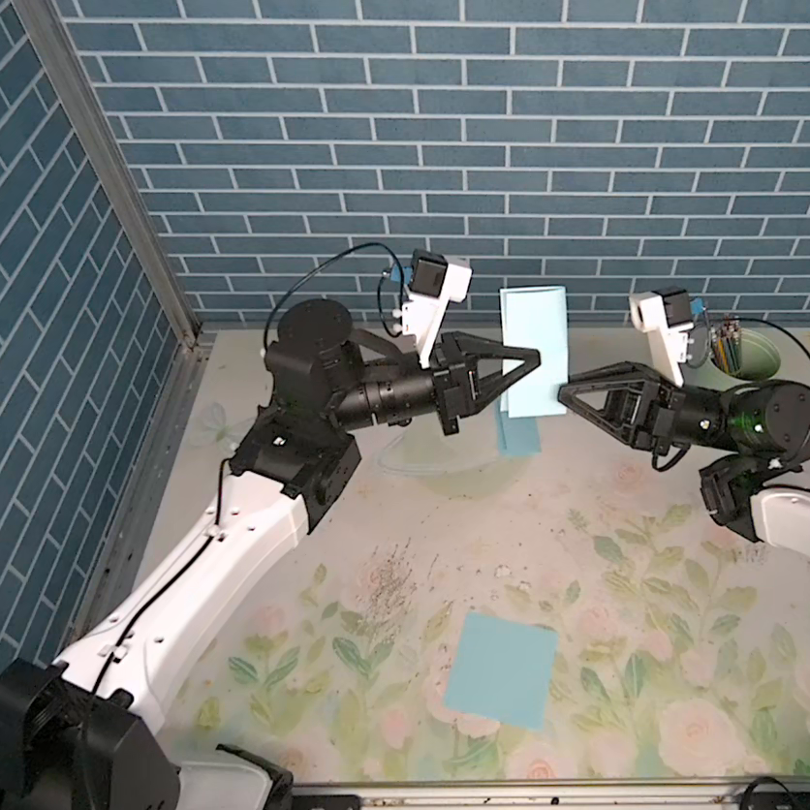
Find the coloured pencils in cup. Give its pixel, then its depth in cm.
(723, 338), 98.1 cm
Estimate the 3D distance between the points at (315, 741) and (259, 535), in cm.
43.3
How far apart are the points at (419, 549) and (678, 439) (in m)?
0.44
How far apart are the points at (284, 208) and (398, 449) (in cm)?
40.4
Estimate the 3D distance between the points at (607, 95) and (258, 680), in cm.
86.4
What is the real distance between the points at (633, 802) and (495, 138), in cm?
84.6
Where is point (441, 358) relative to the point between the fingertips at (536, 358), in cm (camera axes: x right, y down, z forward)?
-8.1, 0.3, -5.8
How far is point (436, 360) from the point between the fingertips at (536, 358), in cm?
10.5
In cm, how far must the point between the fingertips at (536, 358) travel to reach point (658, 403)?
12.2
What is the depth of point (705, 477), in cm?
67.8
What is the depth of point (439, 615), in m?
0.91
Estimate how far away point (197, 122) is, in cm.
97.7
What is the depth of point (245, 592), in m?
0.51
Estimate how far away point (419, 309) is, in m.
0.59
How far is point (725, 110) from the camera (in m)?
0.96
